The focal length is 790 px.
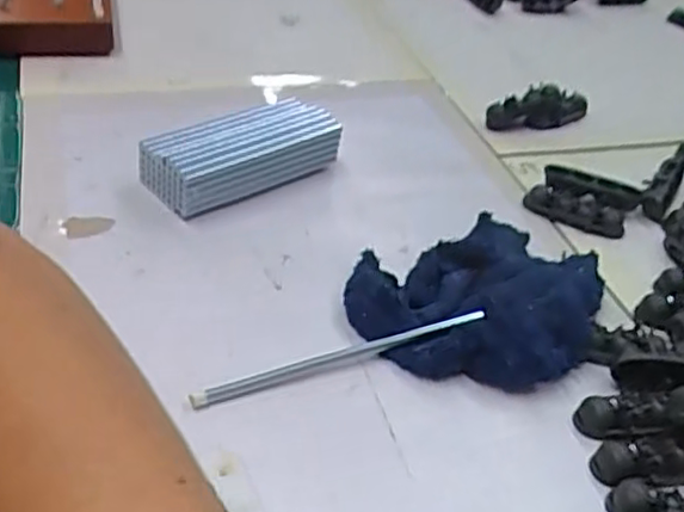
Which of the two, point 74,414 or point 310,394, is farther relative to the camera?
point 310,394

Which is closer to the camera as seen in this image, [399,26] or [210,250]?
[210,250]

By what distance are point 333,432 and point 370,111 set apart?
0.33 m

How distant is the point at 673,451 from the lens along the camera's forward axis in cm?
35.0

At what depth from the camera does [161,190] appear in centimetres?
47.0

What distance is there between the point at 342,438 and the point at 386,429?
0.84 inches

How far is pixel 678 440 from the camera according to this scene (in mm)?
355

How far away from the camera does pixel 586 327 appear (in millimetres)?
407

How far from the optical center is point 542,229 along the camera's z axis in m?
0.51

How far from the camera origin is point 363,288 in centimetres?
41.2

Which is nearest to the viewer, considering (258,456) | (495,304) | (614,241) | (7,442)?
(7,442)

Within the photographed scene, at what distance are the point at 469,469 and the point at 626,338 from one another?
0.395 ft

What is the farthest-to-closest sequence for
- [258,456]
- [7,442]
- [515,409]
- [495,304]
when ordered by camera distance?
[495,304] → [515,409] → [258,456] → [7,442]

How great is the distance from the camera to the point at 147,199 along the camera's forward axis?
1.548 feet

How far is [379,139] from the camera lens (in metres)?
0.59

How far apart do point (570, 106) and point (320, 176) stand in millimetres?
224

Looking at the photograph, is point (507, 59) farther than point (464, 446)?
Yes

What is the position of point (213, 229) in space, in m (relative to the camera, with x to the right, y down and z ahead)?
(-0.076, -0.016, 0.464)

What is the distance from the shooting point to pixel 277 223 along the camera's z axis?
47.0 centimetres

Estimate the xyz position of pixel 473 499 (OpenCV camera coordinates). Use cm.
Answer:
(5.5, 10.2, 33.3)

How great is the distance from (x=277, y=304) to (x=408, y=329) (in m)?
0.07

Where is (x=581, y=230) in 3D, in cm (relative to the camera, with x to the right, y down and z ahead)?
(15.3, -1.6, 50.0)

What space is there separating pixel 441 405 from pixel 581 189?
210 mm
